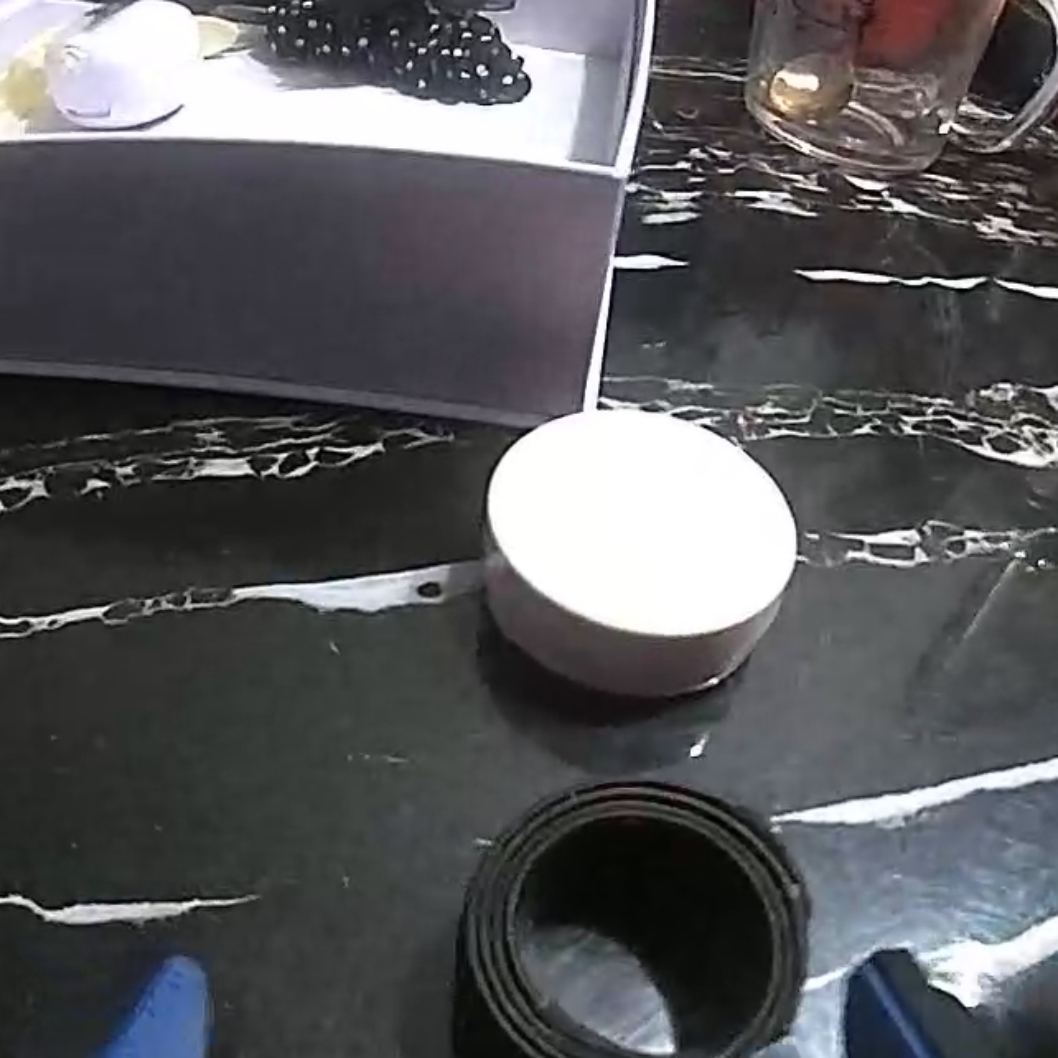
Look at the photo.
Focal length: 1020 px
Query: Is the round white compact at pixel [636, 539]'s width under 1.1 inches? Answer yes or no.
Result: No
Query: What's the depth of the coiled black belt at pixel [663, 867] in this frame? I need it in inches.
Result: 5 inches
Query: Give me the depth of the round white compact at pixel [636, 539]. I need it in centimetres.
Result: 16 centimetres
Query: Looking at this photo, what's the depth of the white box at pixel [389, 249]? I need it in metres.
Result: 0.17 metres
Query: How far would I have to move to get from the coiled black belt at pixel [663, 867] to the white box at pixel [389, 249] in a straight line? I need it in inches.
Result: 5 inches
